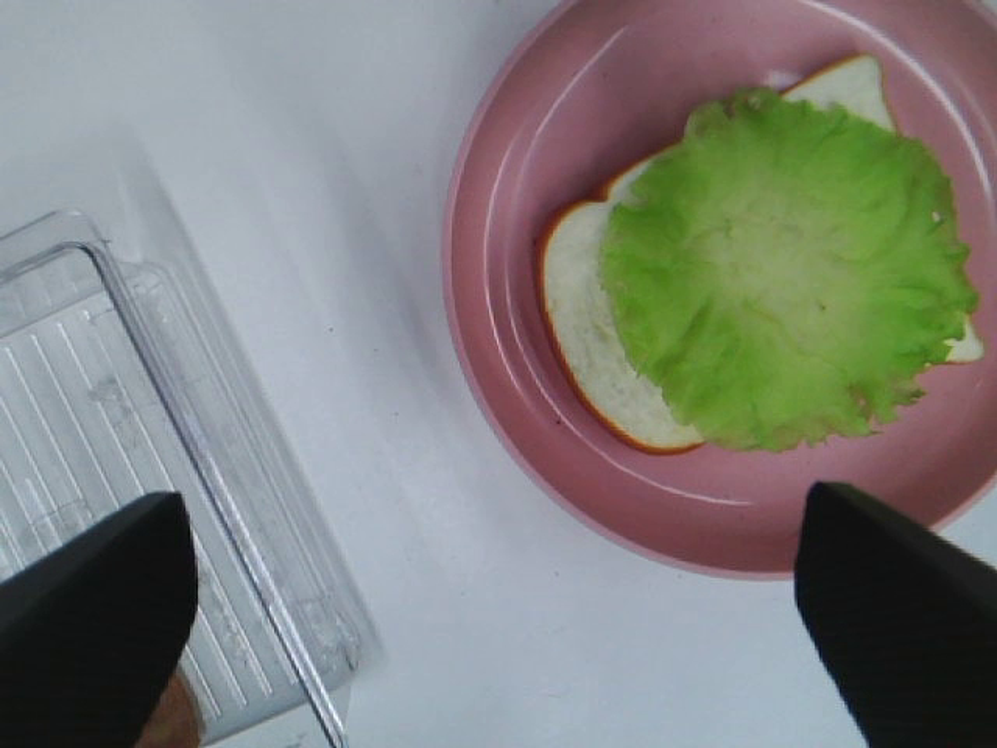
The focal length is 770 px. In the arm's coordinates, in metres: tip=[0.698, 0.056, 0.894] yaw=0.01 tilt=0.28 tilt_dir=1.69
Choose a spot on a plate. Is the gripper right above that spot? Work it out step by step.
Plate: at (597, 92)
Spot straight below the gripper: (500, 397)
Offset right in the image ≈ 0.032 m
Offset up in the image ≈ 0.106 m
Image right, in the arm's axes = (cos(yaw), sin(yaw)) = (cos(0.01), sin(0.01)) = (1.000, 0.010)
Image up, in the arm's axes = (-sin(yaw), cos(yaw)) = (-0.010, 1.000)
Move = offset right · image right + offset up · image up = 0.032 · (1.000, 0.010) + 0.106 · (-0.010, 1.000) = (0.031, 0.106) m
Goal = tip + move = (0.698, 0.056) + (0.031, 0.106) = (0.729, 0.162) m
Distance to move = √(0.031² + 0.106²) = 0.110 m
Lined up (within 0.02 m)? 0.110 ≥ 0.02, so no
